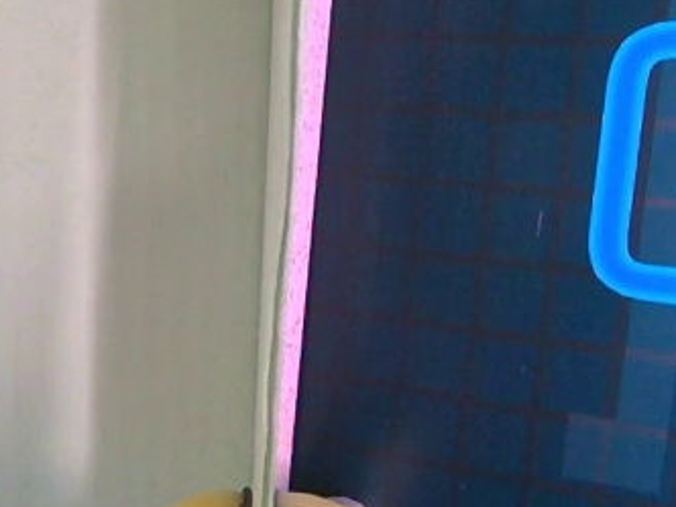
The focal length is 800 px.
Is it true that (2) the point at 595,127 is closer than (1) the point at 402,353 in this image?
Yes

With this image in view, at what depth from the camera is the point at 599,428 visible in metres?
0.413

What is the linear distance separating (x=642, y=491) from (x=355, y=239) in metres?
0.189

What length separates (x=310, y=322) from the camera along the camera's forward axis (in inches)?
17.55

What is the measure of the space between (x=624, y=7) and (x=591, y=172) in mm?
80

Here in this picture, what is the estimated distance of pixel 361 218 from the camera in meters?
0.433

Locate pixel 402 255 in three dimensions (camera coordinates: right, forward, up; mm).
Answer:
(33, 430, -1)

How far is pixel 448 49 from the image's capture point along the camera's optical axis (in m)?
0.415

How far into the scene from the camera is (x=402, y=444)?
43.9cm

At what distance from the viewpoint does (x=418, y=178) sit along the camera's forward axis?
1.391 ft

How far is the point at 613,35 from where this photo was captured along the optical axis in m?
0.396

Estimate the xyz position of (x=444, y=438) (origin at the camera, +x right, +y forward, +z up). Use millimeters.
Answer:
(56, 433, -98)

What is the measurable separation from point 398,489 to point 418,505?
0.014 metres

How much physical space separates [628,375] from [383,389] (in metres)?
0.122

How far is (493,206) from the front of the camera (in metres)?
0.416

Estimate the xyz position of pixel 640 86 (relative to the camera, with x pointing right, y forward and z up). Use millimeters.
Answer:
(143, 395, 80)

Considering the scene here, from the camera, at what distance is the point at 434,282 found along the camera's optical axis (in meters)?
0.427

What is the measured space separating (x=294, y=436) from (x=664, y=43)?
27.7 cm

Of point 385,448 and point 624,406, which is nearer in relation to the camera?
point 624,406
